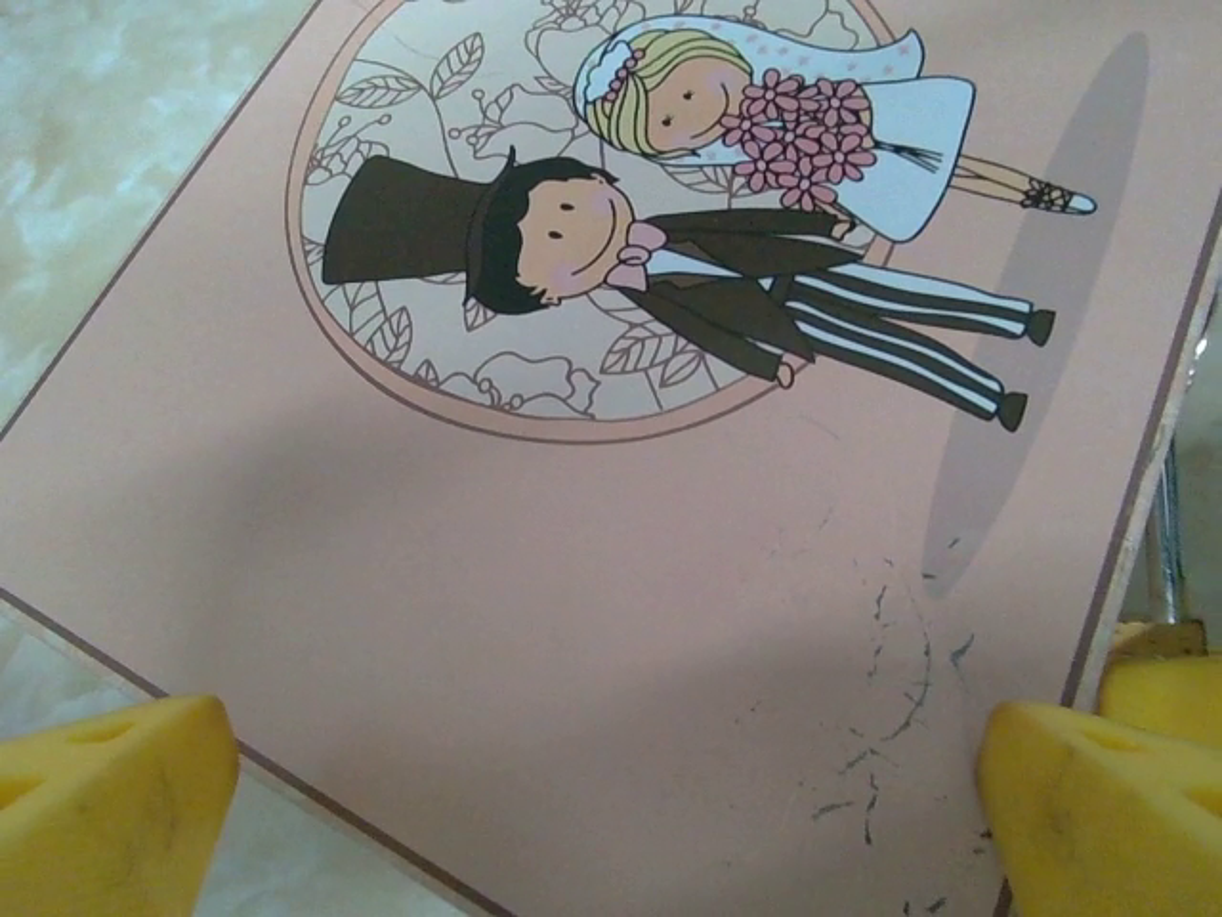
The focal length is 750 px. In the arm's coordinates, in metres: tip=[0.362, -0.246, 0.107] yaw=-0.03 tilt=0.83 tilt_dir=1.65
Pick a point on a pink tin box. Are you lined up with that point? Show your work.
Pink tin box: at (573, 652)
Spot straight below the gripper: (613, 741)
Error right in the image ≈ -0.006 m
Error up in the image ≈ 0.013 m
Image right, in the arm's axes = (cos(yaw), sin(yaw)) = (cos(-0.03), sin(-0.03)) = (1.000, -0.030)
Image up, in the arm's axes = (-sin(yaw), cos(yaw)) = (0.030, 1.000)
Move = error right × image right + error up × image up = -0.006 × (1.000, -0.030) + 0.013 × (0.030, 1.000) = (-0.006, 0.013) m
Goal = tip + move = (0.362, -0.246) + (-0.006, 0.013) = (0.356, -0.233) m
Length of the move = √((-0.006)² + 0.013²) = 0.014 m
Lined up (within 0.02 m)? 0.014 < 0.02, so yes
